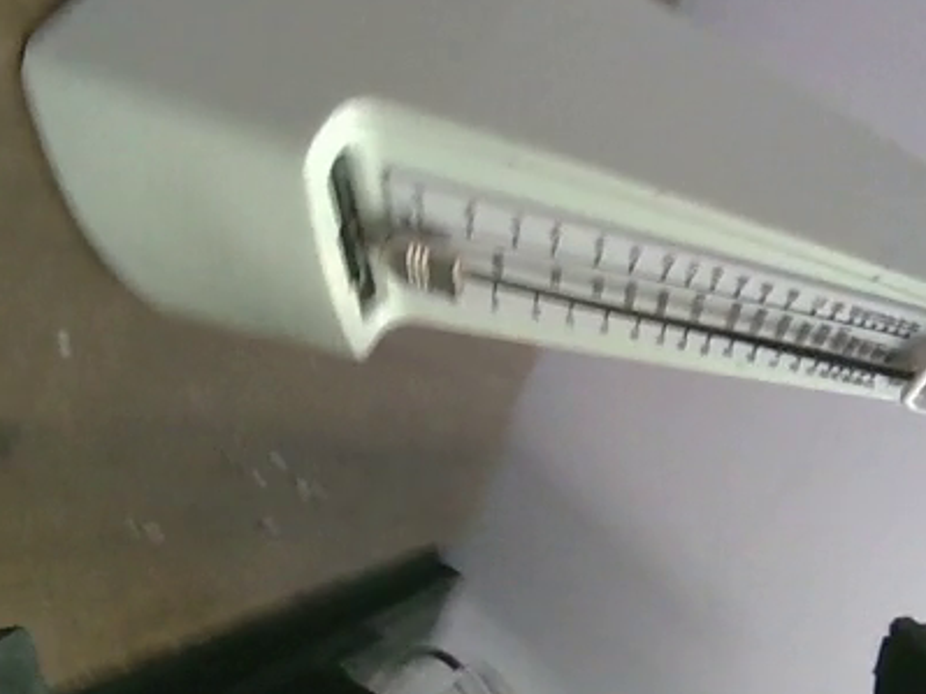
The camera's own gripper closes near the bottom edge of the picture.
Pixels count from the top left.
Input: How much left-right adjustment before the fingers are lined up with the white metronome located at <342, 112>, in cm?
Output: From here, 2.2 cm to the left.
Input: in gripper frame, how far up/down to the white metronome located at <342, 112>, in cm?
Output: Go 3.8 cm up.
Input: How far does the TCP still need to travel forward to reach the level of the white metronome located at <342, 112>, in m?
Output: 0.109 m more.
